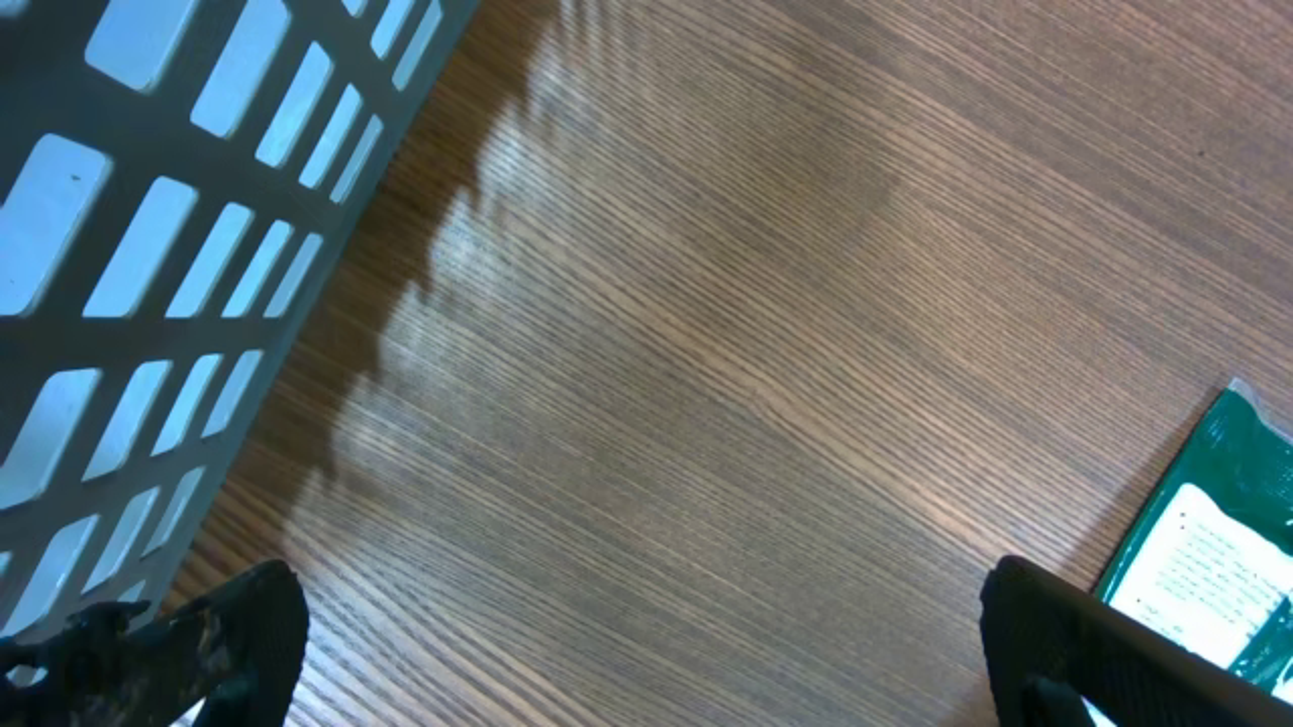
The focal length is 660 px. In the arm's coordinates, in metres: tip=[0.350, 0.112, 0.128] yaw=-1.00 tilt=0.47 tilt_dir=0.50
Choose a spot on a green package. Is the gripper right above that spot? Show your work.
Green package: pixel (1197, 578)
Going straight down, the gripper lands at: (632, 462)
Offset right in the image ≈ 0.216 m
Offset up in the image ≈ -0.045 m
Image right, in the arm's axes = (cos(yaw), sin(yaw)) = (cos(-1.00), sin(-1.00)) = (0.540, -0.841)
Image up, in the arm's axes = (-sin(yaw), cos(yaw)) = (0.841, 0.540)
Move = offset right × image right + offset up × image up = 0.216 × (0.540, -0.841) + (-0.045) × (0.841, 0.540) = (0.079, -0.206) m
Goal = tip + move = (0.350, 0.112) + (0.079, -0.206) = (0.429, -0.094) m
Length of the move = √(0.079² + (-0.206)²) = 0.221 m
Lined up (within 0.02 m)? 0.221 ≥ 0.02, so no
